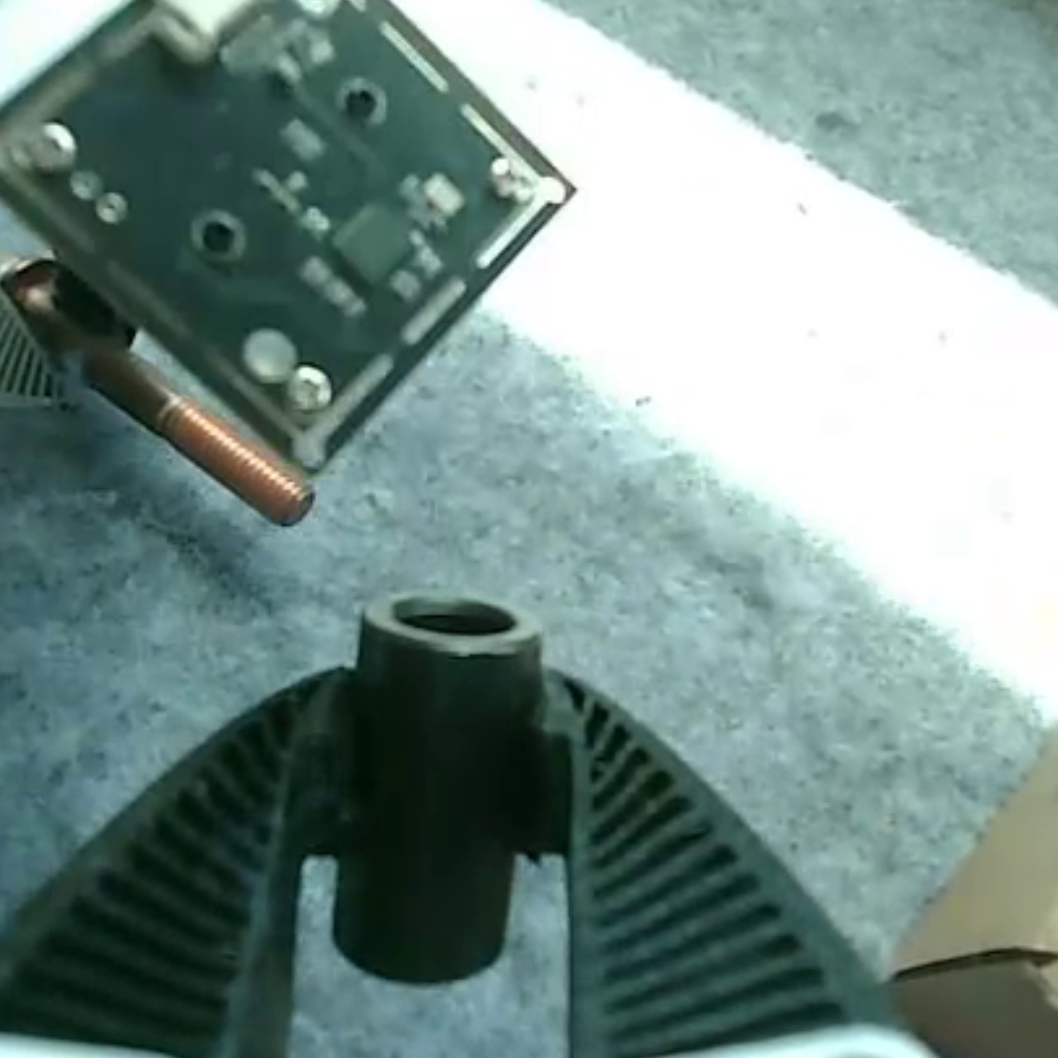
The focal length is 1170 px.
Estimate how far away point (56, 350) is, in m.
0.20
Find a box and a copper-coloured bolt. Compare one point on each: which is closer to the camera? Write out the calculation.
Box: at (999, 986), depth ≈ 15.8 cm
Copper-coloured bolt: at (241, 465), depth ≈ 20.0 cm
Compare the depths: 15.8 < 20.0
Closer: box
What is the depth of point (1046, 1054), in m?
0.16
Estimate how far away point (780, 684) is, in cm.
21.7
